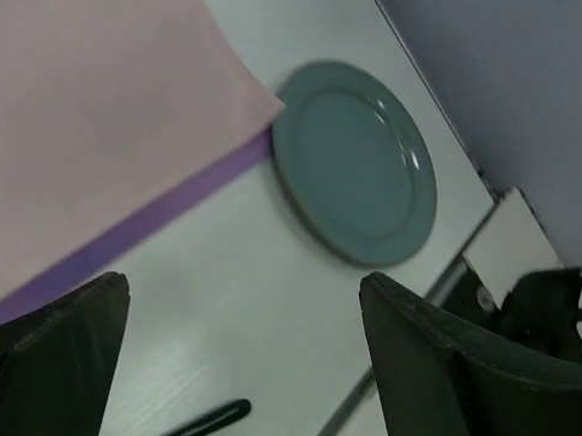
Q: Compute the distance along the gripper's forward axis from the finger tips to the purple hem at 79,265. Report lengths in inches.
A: About 3.8 inches.
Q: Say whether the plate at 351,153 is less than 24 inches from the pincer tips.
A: Yes.
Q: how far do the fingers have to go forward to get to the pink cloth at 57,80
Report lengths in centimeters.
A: About 21.2 centimeters.
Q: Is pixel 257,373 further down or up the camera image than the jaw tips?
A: Down.
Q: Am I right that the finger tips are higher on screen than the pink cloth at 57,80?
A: No.
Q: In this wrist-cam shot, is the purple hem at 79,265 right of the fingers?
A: No.
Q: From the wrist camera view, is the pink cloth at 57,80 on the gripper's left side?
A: Yes.
